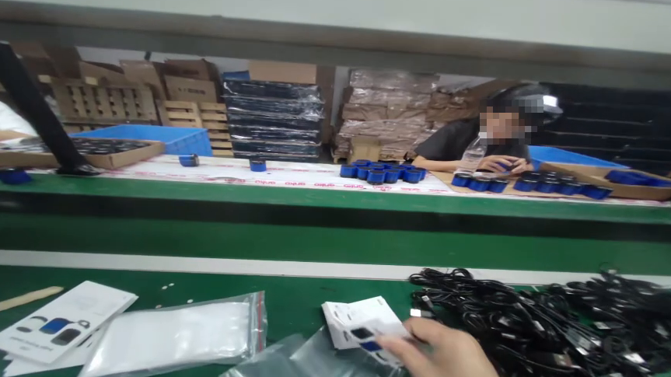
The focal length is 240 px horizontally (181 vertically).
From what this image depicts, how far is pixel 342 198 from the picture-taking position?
2.414 ft

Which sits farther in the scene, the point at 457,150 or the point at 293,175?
the point at 457,150

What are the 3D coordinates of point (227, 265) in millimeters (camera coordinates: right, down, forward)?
(-175, 164, 371)

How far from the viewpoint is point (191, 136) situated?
1430mm

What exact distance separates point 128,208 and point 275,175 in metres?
0.434

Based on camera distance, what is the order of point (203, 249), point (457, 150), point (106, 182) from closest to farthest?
point (203, 249)
point (106, 182)
point (457, 150)

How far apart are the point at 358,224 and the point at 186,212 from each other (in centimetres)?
45.3

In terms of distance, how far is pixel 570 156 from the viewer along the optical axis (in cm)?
148.5

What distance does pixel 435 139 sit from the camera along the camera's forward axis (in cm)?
114.1

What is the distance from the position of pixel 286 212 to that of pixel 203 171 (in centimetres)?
43.3

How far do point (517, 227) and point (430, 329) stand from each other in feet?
2.283

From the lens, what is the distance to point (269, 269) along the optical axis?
369 millimetres

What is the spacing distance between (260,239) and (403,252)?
39.3 cm

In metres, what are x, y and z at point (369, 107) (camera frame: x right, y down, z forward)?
(0.426, -1.325, 3.343)

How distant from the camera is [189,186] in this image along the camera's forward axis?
72.8 centimetres

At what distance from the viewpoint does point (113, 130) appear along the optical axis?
1.406 metres

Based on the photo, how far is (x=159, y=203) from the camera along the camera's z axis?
62.9 cm

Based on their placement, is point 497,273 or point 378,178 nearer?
point 497,273

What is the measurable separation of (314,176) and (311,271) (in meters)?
0.572

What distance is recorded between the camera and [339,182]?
857 millimetres

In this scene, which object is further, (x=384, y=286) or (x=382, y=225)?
(x=382, y=225)

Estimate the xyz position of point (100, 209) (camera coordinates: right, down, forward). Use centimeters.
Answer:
(-60.7, 7.1, 61.5)

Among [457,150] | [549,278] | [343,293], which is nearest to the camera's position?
[343,293]
